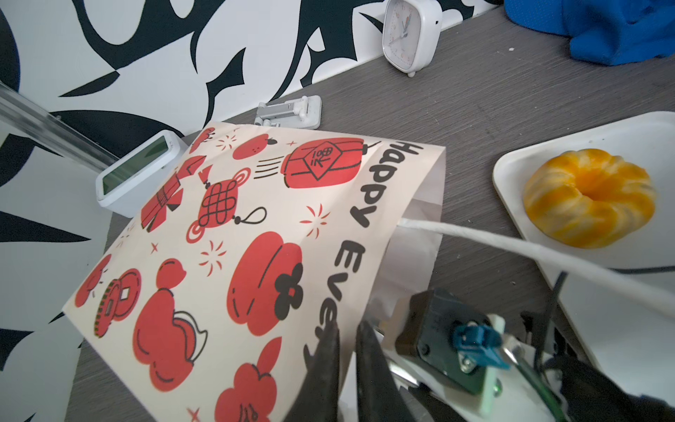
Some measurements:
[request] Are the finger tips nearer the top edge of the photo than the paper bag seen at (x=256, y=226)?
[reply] no
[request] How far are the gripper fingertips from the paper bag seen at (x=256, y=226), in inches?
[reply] around 3.6 in
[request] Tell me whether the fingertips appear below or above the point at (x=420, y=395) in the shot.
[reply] above
